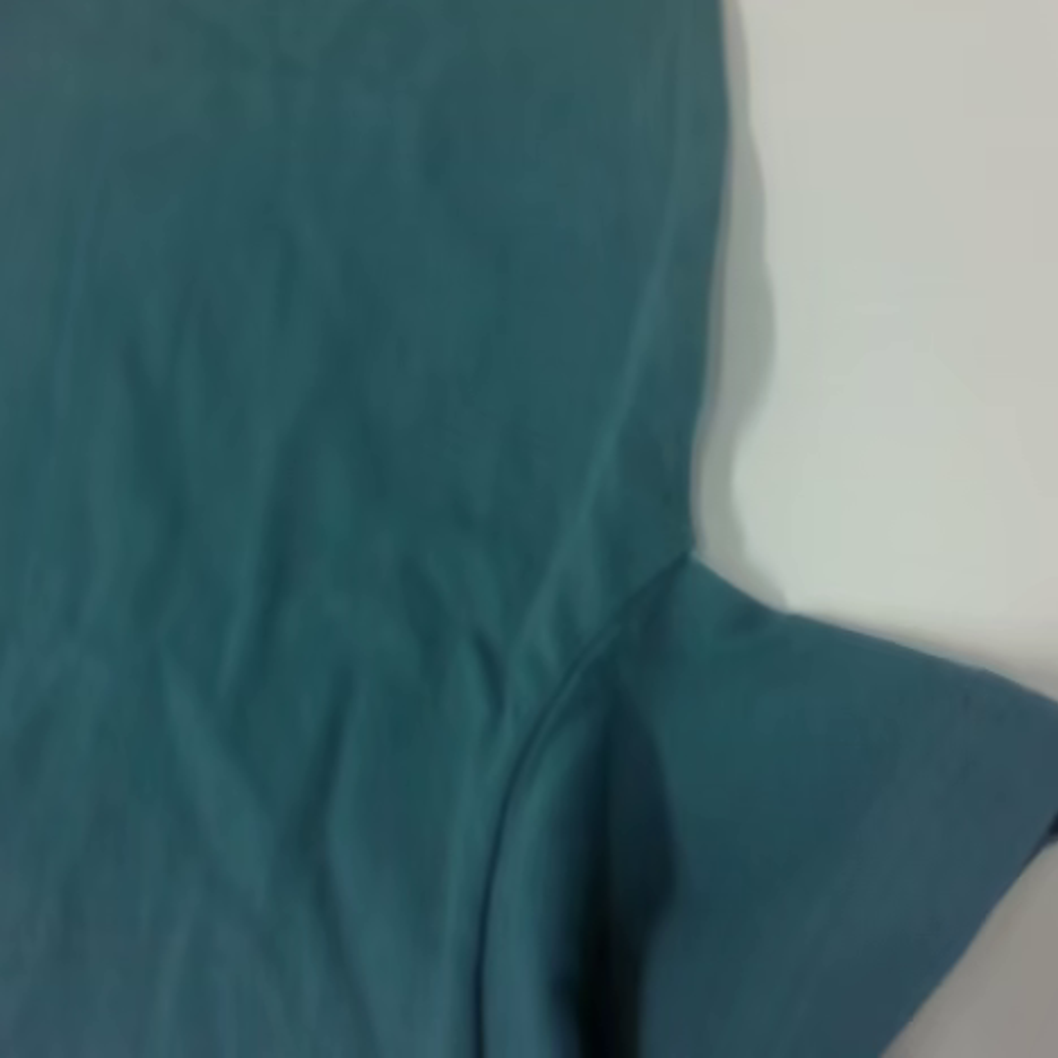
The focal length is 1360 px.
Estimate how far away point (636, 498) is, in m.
0.268
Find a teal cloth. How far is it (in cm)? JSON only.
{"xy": [218, 656], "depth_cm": 28.6}
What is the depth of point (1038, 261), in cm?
26.1
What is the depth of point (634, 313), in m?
0.285
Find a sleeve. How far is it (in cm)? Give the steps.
Pixel: (772, 819)
Edges: (517, 778), (963, 948)
Apparent span = sqrt((963 - 517)**2 + (948 - 778)**2) = 477 px
True span ~ 7.8 cm
Distance = focal length * true span / apparent span = 1360 * 7.8 / 477 = 22.2 cm
